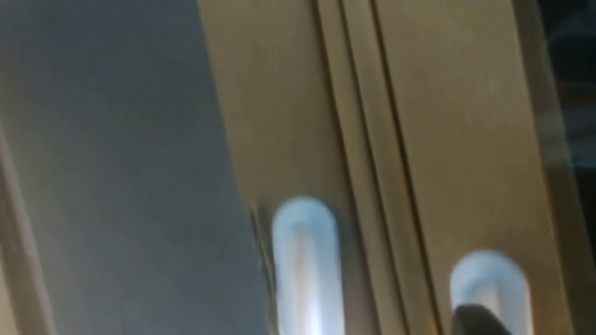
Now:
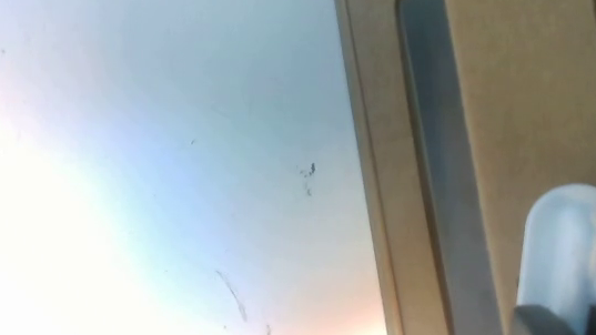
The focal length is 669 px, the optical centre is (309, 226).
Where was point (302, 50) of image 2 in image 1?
out of view
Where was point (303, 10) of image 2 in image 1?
out of view
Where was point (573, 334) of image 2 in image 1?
on the gripper
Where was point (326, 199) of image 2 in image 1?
out of view
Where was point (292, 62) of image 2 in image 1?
out of view
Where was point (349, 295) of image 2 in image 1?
out of view
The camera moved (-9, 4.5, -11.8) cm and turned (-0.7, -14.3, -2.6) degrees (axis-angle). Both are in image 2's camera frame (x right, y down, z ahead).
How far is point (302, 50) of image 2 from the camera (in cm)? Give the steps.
Same point in image 1: out of view, so can't triangulate
Estimated depth ≈ 32.2 cm
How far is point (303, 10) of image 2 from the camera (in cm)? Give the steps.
Same point in image 1: out of view, so can't triangulate
Estimated depth ≈ 32.8 cm
